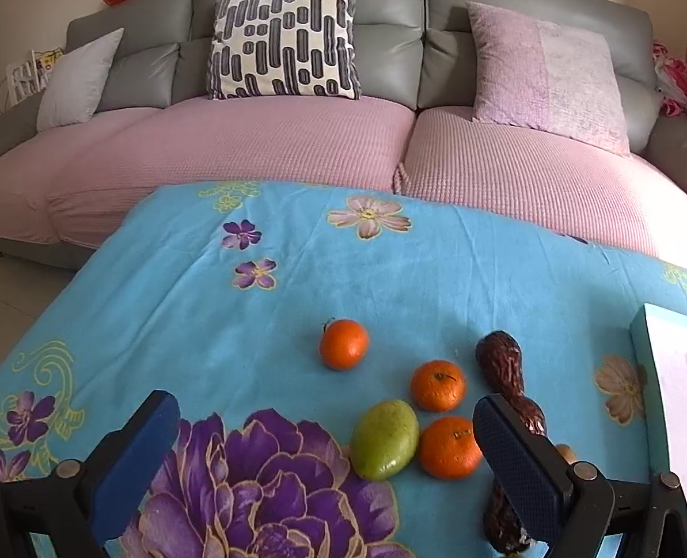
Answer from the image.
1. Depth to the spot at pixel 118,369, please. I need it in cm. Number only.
22
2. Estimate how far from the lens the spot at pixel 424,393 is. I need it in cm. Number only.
21
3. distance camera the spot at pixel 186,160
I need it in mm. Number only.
533
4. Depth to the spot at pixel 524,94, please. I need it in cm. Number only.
62
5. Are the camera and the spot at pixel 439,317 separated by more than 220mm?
Yes.
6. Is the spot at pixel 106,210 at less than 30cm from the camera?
No.
